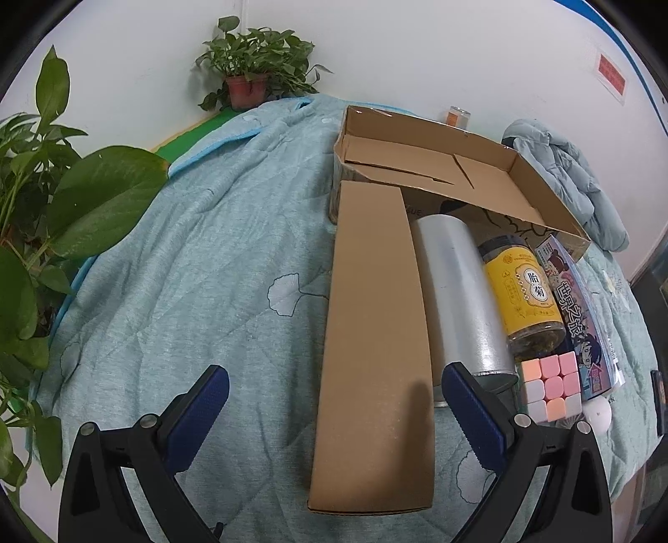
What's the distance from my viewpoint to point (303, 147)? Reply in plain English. It's 21.0 in away.
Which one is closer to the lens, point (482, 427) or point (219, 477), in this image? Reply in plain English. I'd say point (482, 427).
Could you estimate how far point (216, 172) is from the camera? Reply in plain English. It's roughly 16.3 in from the lens.
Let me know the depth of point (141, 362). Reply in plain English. Close to 7.4 in.
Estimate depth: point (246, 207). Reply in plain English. Point (246, 207) sits about 14.2 in away.
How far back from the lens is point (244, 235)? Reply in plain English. About 12.5 in.
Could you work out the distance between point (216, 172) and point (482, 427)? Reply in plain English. The distance is about 19.6 in.
